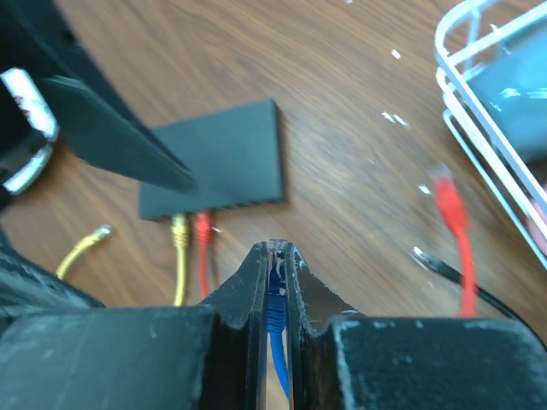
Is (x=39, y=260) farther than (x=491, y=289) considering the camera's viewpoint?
Yes

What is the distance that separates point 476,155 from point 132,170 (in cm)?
26.2

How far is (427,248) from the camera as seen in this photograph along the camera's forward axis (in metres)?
0.28

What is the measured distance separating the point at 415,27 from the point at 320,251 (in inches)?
9.08

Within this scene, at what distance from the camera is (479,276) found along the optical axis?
267mm

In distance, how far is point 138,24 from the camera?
0.44 metres

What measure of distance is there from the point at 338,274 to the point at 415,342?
0.911ft

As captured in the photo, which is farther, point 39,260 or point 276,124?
point 39,260

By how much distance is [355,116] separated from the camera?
322 millimetres

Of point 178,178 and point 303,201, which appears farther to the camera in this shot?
point 303,201

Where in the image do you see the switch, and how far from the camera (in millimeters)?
(218, 166), 333 millimeters

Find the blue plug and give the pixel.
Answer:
[275,299]

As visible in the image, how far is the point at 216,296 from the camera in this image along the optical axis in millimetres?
88

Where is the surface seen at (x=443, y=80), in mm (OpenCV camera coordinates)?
(109, -87, 223)

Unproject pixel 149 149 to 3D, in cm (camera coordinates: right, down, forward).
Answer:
(-5.9, -2.8, 15.2)

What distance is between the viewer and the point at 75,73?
13.6 centimetres

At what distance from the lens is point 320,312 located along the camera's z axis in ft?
0.25

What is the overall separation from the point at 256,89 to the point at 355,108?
0.11 m

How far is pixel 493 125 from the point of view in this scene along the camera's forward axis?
0.18 metres
